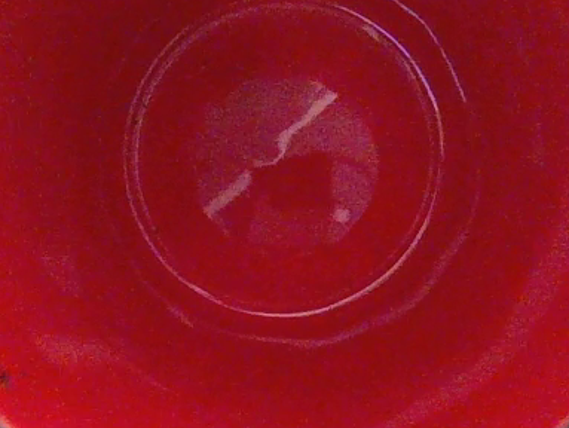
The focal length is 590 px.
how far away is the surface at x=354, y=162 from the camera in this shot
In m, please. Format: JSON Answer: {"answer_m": 0.136}
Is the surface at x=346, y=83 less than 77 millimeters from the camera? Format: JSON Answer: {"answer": false}
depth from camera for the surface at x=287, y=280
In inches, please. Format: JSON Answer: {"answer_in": 5.3}
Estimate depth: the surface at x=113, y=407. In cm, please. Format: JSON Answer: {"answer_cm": 7.0}
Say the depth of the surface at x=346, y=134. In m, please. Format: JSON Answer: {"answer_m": 0.136}
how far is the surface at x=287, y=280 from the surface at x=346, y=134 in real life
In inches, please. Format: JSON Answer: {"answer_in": 1.4}
